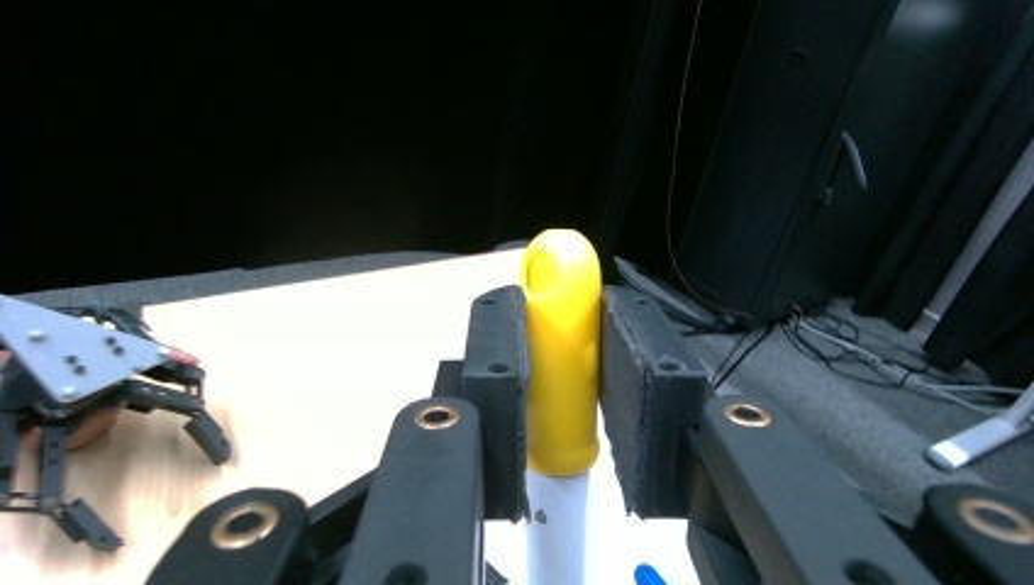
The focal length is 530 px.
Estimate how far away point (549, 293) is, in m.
0.10
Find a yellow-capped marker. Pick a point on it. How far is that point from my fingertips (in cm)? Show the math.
Where the fingertips would meet: at (557, 324), depth ~ 11.2 cm
Yellow-capped marker: at (562, 286), depth ~ 9.7 cm
Ahead = object depth - fingertip depth = 9.7 - 11.2 = -1.5 cm
Right of the fingertips ~ 0.0 cm
Down from the fingertips ~ -0.8 cm
Straight-line distance = sqrt(ahead**2 + right**2 + down**2) = sqrt((-1.5)**2 + 0.0**2 + (-0.8)**2) = 1.7 cm
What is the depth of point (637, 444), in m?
0.08
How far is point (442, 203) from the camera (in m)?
1.47
